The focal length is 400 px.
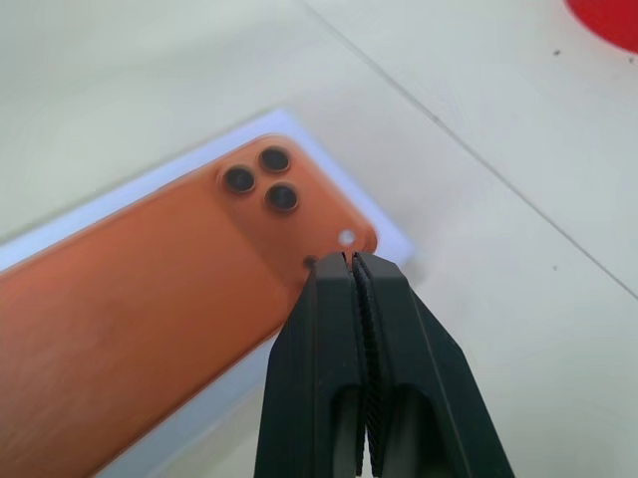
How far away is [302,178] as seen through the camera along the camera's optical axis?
201 millimetres

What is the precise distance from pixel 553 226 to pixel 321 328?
8.85 inches

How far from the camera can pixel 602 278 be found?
224mm

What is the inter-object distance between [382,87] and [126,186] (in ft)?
0.57

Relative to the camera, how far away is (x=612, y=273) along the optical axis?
227 millimetres

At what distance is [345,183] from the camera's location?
8.62 inches

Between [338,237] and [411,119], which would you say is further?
[411,119]

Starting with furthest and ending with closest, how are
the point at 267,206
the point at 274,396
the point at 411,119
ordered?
1. the point at 411,119
2. the point at 267,206
3. the point at 274,396

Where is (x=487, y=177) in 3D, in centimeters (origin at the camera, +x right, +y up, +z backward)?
(10.9, 3.8, -24.4)

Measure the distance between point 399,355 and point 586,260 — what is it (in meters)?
0.22

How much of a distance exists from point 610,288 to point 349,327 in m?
0.23

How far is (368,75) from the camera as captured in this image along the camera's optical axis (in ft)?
0.89

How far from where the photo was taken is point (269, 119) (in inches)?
9.13

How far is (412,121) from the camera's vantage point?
0.26 meters

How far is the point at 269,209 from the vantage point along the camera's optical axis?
18.8cm

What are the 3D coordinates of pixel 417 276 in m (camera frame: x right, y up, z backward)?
(0.052, -0.019, -0.200)

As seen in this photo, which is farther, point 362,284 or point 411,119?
point 411,119

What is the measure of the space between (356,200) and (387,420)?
0.529ft

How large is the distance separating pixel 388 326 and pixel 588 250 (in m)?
0.23

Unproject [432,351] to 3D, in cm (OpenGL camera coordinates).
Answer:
(1.9, -1.8, -6.4)

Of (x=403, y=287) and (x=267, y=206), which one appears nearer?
(x=403, y=287)

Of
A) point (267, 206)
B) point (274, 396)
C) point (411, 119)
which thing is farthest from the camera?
point (411, 119)

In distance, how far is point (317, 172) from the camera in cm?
20.5
